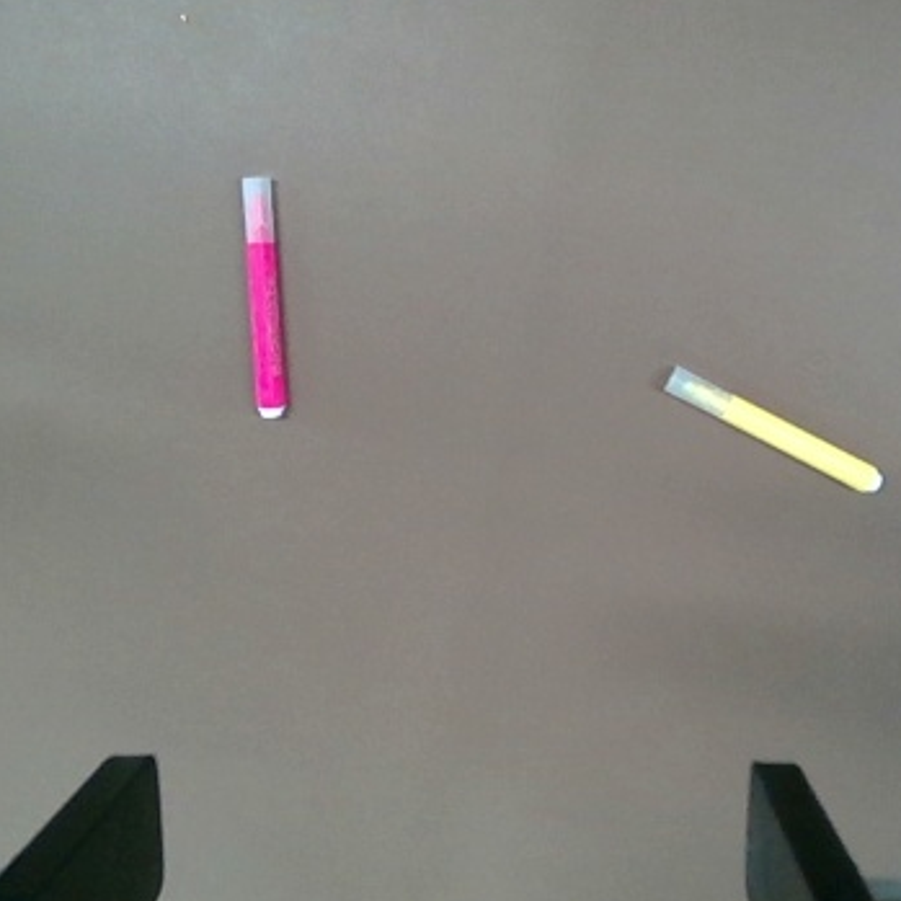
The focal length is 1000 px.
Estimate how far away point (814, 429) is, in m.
0.560
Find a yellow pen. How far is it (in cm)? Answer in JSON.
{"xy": [775, 435], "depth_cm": 55.6}
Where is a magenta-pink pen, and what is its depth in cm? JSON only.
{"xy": [262, 300], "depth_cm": 55.1}
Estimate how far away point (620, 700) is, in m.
0.598
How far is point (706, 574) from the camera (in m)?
0.580
